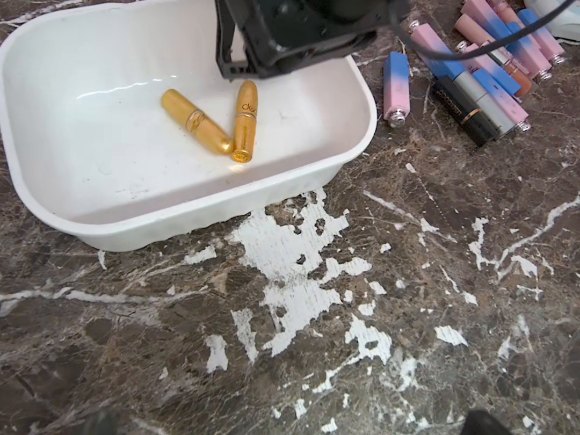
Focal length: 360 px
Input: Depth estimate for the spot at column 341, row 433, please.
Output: 24.5 centimetres
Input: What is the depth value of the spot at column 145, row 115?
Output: 30.7 centimetres
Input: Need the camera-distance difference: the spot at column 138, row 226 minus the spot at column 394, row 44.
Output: -20.6 centimetres
